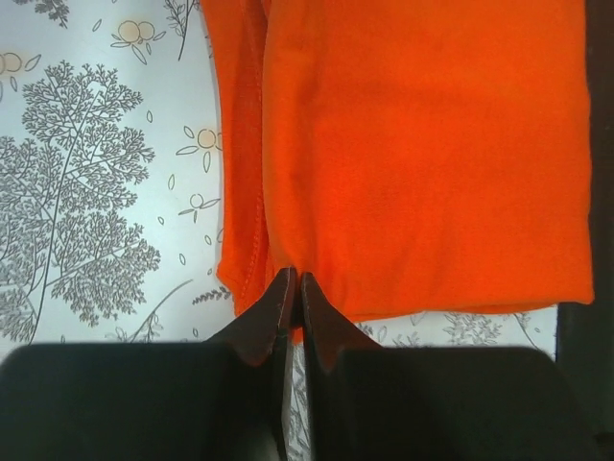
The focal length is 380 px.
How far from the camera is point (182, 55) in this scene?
0.184 metres

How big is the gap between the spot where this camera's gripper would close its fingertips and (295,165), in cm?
4.9

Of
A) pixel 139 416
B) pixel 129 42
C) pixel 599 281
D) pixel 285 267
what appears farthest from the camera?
pixel 599 281

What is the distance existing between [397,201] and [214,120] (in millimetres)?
99

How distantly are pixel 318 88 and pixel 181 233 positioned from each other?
9.5cm

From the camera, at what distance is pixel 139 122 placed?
179mm

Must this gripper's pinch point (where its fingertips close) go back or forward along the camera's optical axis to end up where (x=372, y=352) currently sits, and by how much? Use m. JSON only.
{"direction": "back", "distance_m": 0.117}

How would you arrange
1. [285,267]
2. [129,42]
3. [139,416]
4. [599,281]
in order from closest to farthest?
1. [139,416]
2. [285,267]
3. [129,42]
4. [599,281]

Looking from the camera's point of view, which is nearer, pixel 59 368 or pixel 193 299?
pixel 59 368

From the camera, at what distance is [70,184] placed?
17.2cm

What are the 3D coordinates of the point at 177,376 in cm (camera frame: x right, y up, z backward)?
(-1.0, -1.2, -3.1)

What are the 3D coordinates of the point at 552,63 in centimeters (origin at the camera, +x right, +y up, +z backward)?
(13.6, 9.1, -19.9)

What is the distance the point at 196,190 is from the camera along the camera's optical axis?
0.187 metres

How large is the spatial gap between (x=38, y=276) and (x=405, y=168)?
0.178 m

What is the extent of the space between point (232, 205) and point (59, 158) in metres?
0.081

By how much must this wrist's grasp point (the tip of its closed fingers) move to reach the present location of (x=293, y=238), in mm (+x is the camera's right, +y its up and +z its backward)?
(-1, 16, -5)

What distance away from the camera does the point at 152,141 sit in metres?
0.181

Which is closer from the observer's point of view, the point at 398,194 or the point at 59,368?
the point at 59,368

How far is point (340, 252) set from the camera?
0.168 metres

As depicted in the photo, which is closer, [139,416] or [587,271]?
[139,416]

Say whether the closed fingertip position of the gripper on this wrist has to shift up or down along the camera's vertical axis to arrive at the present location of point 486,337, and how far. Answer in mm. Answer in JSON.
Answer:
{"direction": "down", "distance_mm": 47}

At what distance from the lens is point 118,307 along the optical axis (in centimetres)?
17.8

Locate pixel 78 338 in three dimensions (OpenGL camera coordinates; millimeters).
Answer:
(-103, -49, -173)

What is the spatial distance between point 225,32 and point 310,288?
138 millimetres

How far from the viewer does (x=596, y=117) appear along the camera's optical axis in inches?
10.07

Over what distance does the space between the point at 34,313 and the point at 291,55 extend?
6.41 inches

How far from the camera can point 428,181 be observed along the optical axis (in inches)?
7.36
